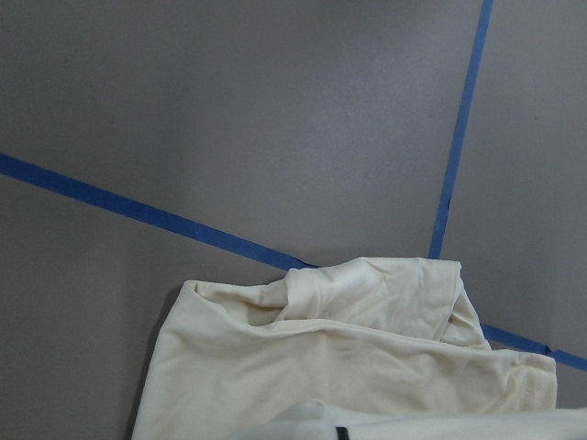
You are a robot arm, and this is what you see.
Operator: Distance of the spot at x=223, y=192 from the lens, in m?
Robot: 0.258 m
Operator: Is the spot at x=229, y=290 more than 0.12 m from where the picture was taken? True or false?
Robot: true
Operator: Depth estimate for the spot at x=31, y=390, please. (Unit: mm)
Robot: 214 mm
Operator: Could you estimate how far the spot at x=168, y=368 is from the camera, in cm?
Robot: 22.6 cm
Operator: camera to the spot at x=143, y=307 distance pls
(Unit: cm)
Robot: 23.6 cm
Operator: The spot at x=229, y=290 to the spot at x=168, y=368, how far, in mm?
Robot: 53 mm
